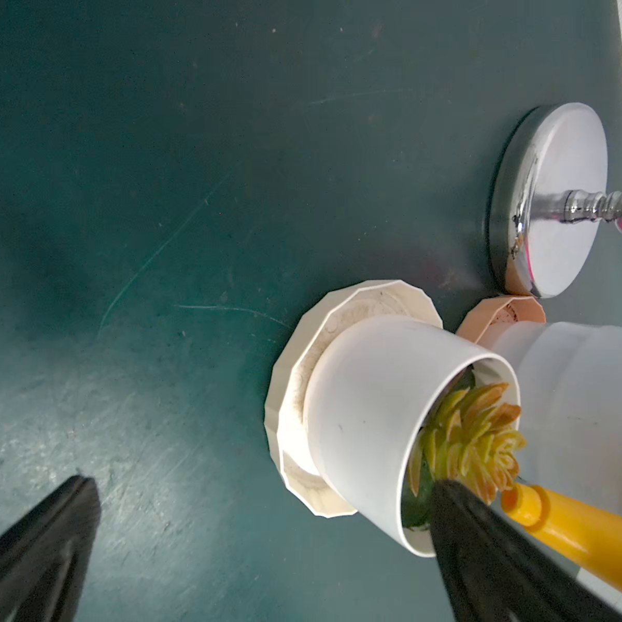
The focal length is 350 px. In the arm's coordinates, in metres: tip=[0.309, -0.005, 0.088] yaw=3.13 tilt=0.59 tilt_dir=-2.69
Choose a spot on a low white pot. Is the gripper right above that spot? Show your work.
Low white pot: at (389, 366)
Where the gripper would land: (176, 383)
Error right in the picture ~ 0.076 m
Error up in the picture ~ 0.012 m
Picture right, in the arm's axes = (cos(yaw), sin(yaw)) = (cos(3.13), sin(3.13)) = (-1.000, 0.012)
Picture up, in the arm's axes = (-sin(yaw), cos(yaw)) = (-0.012, -1.000)
Move = error right * picture right + error up * picture up = 0.076 * (-1.000, 0.012) + 0.012 * (-0.012, -1.000) = (-0.076, -0.011) m
Target = tip + move = (0.309, -0.005) + (-0.076, -0.011) = (0.233, -0.016) m
Distance to move = sqrt((-0.076)**2 + (-0.011)**2) = 0.077 m
Lined up (within 0.02 m)? 0.077 >= 0.02, so no
